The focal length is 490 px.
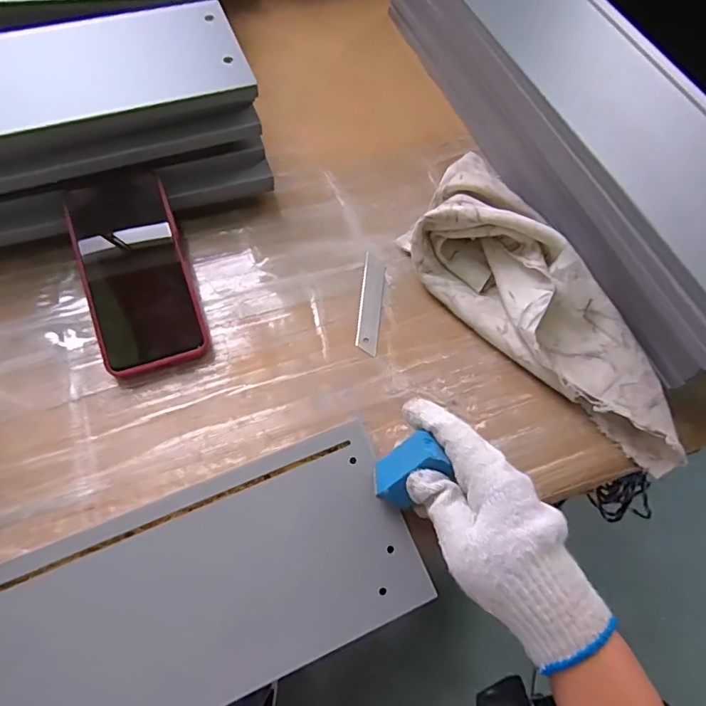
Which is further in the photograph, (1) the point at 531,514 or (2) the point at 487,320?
(2) the point at 487,320

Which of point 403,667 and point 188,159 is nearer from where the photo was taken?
point 188,159

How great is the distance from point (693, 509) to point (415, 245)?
1.266m

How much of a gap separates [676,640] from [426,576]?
1.295m

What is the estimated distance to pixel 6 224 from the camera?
417 mm

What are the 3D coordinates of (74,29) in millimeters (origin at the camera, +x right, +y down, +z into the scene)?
(-262, -304, 463)

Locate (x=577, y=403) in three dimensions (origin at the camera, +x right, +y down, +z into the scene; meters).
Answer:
(0.181, 0.040, 0.396)

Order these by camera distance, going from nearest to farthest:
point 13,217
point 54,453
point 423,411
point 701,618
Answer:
point 423,411, point 54,453, point 13,217, point 701,618

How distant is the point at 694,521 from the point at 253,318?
1353 millimetres

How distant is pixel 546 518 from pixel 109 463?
30.0 cm

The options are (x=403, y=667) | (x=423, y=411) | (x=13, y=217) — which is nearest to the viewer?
(x=423, y=411)

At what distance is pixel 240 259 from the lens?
1.466 ft

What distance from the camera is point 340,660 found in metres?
1.006

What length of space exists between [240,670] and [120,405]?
0.206 metres

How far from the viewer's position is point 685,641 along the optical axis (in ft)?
3.985

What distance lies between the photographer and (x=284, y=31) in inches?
24.75

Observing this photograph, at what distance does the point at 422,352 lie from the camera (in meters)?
0.412

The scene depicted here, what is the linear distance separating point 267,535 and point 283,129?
1.422ft

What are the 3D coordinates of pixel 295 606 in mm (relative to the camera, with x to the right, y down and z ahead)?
(-37, 162, 314)

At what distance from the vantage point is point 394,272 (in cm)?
44.8

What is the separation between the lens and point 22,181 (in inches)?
15.76

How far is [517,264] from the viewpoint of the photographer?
0.421 meters
